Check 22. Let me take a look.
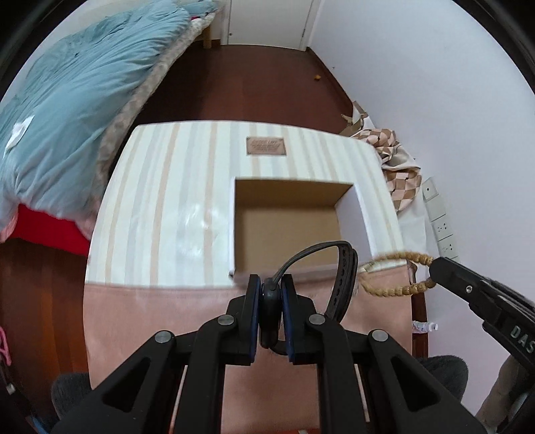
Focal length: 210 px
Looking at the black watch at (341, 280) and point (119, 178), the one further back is point (119, 178).
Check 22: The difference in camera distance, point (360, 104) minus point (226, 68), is -19.6 centimetres.
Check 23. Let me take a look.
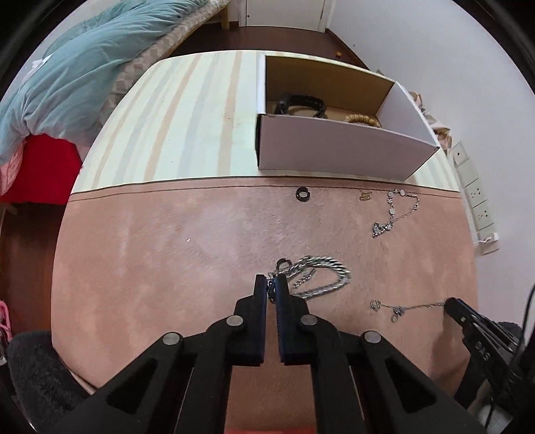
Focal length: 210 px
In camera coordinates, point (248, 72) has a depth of 26.2 centimetres.
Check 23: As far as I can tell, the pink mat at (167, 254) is 16.2 centimetres from the camera.
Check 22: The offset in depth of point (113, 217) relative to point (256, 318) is 18.6 centimetres.
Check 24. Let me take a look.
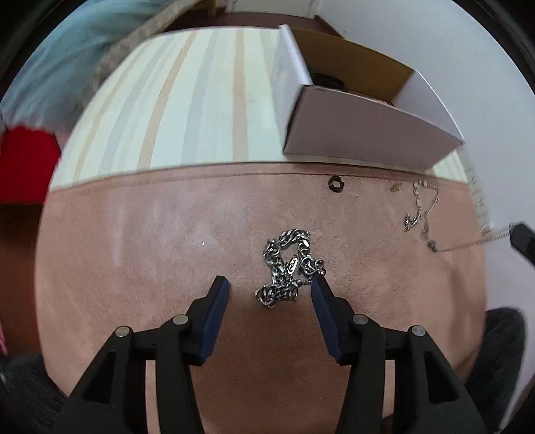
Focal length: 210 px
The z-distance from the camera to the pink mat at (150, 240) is 12.6 centimetres.
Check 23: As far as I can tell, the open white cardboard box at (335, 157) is 17.4 centimetres from the camera.
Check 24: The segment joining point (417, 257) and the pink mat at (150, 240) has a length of 22.2 centimetres.
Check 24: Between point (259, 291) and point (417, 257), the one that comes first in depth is point (259, 291).
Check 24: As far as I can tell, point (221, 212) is 13.9 centimetres from the camera.
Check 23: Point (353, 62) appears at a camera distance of 115.6 centimetres.
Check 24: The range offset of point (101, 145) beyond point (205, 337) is 6.9 centimetres.
